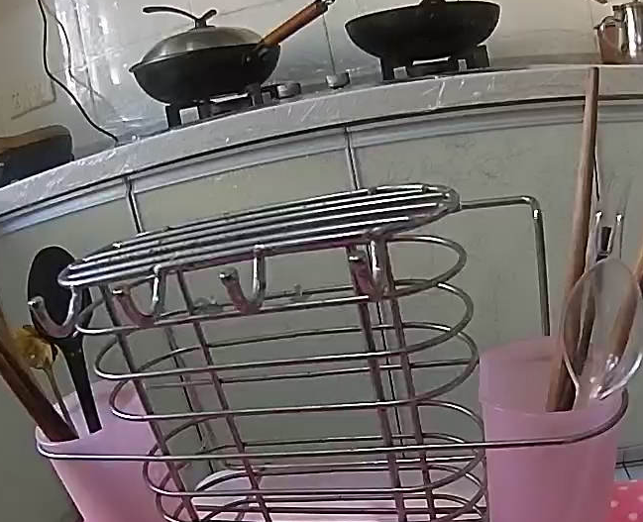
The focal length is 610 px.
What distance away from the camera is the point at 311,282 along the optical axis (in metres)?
1.06

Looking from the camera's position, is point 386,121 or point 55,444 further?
point 386,121

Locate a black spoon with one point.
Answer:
(60, 316)

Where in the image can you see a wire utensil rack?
(309, 396)

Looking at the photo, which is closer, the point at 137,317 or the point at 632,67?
the point at 137,317

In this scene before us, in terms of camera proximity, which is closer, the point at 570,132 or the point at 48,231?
the point at 570,132

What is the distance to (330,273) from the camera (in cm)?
104.9

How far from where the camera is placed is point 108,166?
104.3 centimetres

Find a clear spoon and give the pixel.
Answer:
[609, 335]

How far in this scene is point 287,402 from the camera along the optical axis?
1.12 meters

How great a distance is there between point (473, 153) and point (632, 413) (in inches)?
22.88

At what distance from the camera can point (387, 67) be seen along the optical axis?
1.21 meters

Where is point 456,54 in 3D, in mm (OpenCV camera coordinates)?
(260, -427, 1173)

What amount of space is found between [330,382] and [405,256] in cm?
27.3

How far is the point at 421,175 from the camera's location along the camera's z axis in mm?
983

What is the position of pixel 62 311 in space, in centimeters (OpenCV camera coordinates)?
(-14.0, 2.2, 30.9)

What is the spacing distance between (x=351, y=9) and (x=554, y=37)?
0.50m

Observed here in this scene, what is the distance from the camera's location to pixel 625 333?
0.20 meters

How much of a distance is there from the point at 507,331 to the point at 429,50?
1.876ft

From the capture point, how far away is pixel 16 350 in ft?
0.91
